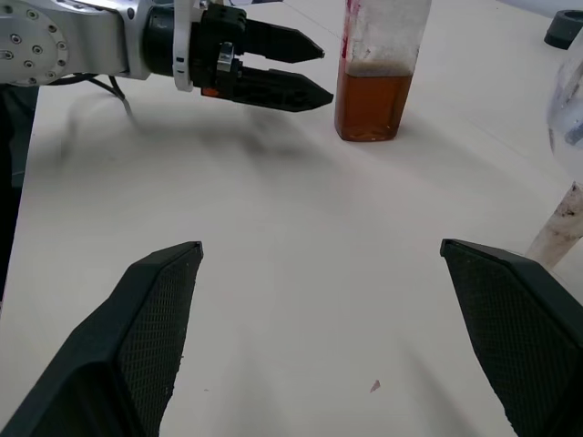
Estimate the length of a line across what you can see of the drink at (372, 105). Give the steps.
True size ≈ 6.4 cm
Endpoints: (371, 140), (375, 66)
Size in the image = √((375 - 371)² + (140 - 66)²) = 74 px
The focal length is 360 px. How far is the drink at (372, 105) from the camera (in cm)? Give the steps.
Depth = focal length · true size / size in the image = 360 · 6.4 / 74 = 31.1 cm
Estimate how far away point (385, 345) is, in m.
0.188
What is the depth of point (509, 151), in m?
0.315
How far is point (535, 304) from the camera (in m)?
0.066
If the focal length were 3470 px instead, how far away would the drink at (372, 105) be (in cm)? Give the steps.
Depth = focal length · true size / size in the image = 3470 · 6.4 / 74 = 300.1 cm
